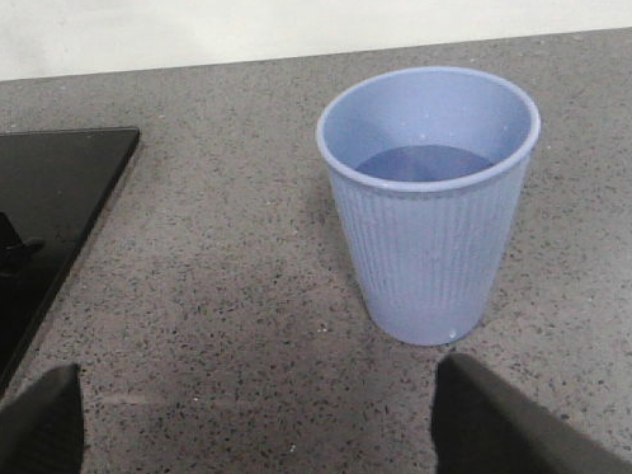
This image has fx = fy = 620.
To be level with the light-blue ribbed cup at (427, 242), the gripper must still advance 12 cm.
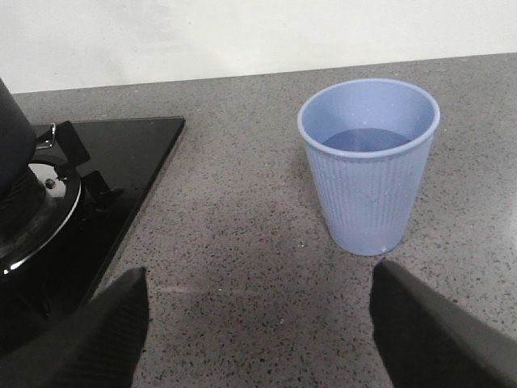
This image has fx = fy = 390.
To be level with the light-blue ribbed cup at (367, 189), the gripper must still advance 12 cm.
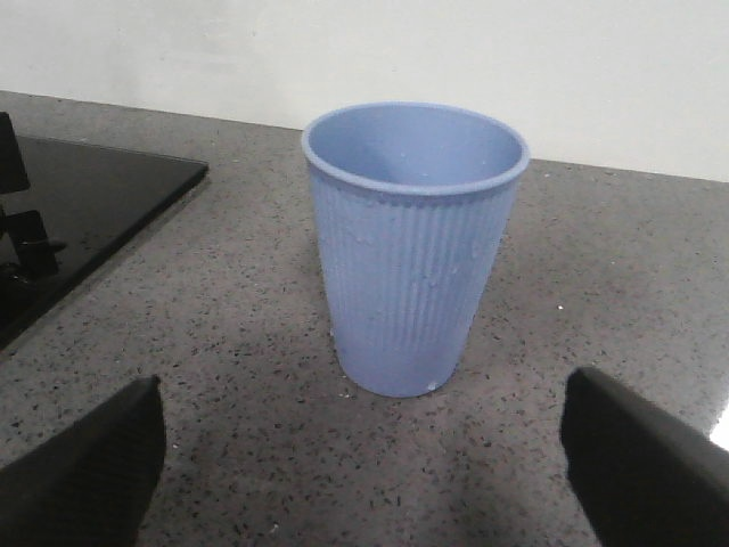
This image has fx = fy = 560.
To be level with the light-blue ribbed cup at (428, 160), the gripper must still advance 14 cm.
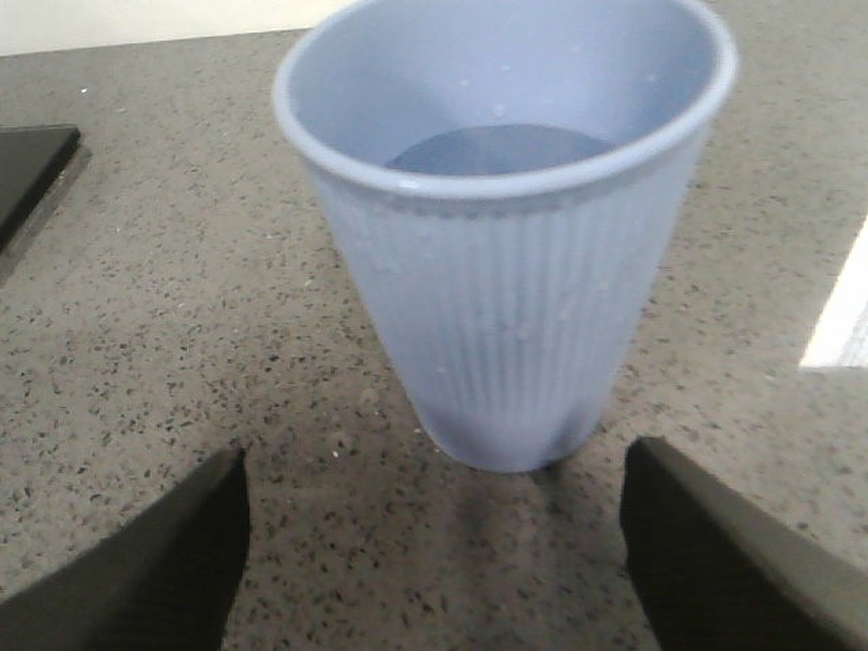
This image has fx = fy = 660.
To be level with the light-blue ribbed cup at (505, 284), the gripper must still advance 1 cm.
